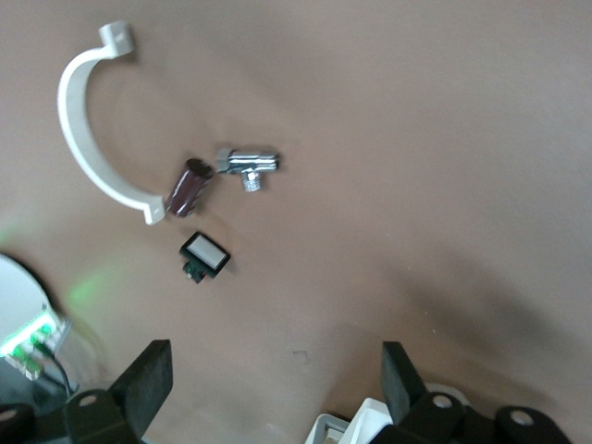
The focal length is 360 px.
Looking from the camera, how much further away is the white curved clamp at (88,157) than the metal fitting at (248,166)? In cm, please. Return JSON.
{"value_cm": 5.9}
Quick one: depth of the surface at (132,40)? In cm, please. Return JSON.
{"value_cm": 32.7}
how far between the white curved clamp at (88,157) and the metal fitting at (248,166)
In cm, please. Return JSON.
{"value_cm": 19.6}
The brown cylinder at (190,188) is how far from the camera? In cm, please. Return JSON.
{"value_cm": 35.8}
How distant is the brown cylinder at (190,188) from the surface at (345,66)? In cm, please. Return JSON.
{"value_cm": 18.6}
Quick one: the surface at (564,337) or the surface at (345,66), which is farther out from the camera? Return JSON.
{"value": "surface at (564,337)"}
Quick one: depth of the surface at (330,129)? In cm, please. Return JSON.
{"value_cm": 31.3}
